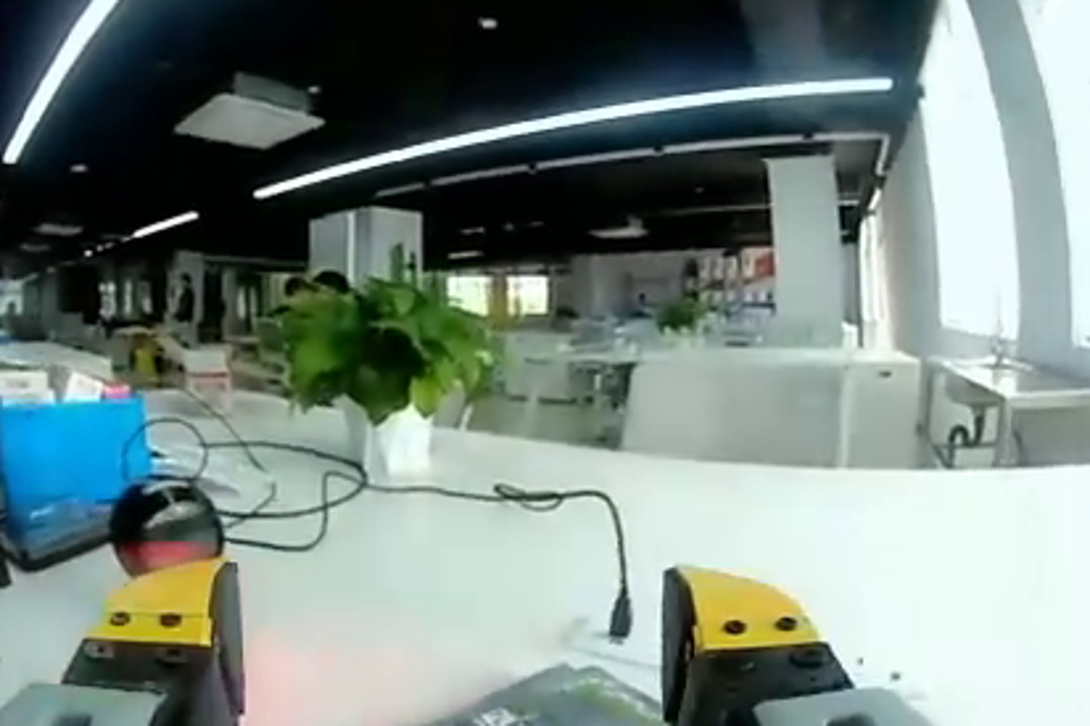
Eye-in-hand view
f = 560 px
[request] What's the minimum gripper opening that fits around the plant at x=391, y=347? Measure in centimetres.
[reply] 19.8 centimetres or so.
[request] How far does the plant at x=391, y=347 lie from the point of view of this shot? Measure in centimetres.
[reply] 79.2 centimetres, roughly.
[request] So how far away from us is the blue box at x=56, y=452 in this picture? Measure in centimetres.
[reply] 52.4 centimetres or so.
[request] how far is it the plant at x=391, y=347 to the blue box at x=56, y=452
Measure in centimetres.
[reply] 49.0 centimetres
